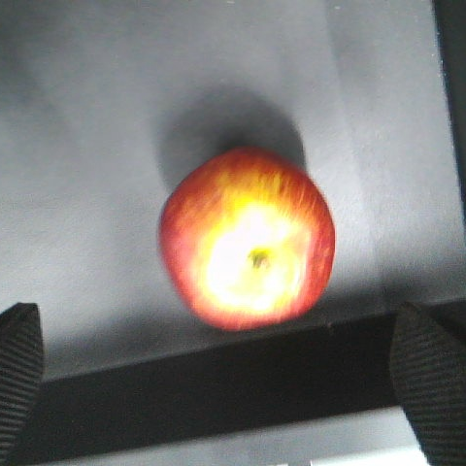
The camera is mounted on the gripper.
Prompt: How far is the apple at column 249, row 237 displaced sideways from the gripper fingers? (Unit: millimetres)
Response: Right: 11 mm.

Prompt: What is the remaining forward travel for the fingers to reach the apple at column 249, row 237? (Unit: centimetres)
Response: 5.8 cm.

